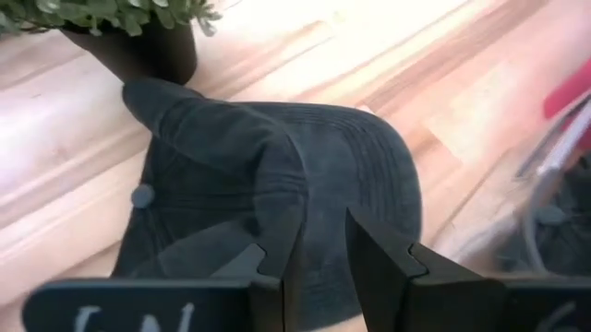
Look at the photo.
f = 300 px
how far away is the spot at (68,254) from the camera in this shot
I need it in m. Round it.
The range from the camera to the spot at (68,254) is 0.20 m.
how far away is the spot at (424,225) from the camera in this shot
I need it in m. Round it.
The range from the camera to the spot at (424,225) is 0.22 m.
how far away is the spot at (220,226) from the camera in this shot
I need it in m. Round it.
The range from the camera to the spot at (220,226) is 0.20 m.
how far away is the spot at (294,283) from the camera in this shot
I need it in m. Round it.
The range from the camera to the spot at (294,283) is 0.08 m.
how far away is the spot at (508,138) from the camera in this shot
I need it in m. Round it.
The range from the camera to the spot at (508,138) is 0.26 m.
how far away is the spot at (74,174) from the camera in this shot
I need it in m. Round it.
The range from the camera to the spot at (74,174) is 0.22 m.
